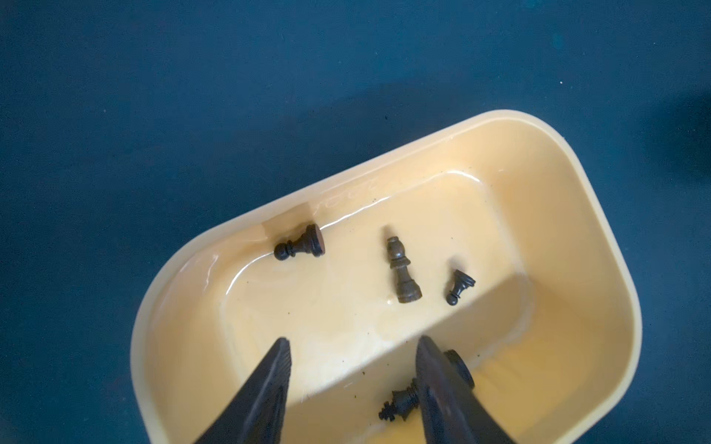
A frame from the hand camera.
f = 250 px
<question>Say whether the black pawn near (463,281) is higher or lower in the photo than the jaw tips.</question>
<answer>higher</answer>
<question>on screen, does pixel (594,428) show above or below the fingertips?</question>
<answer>below</answer>
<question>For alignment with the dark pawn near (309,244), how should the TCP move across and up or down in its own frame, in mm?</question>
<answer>left 27, up 1</answer>
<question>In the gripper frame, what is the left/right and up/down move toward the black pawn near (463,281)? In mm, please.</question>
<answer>right 79, down 31</answer>
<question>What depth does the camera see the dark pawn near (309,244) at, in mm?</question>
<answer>160</answer>
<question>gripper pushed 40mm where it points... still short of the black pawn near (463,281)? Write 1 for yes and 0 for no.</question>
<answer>1</answer>
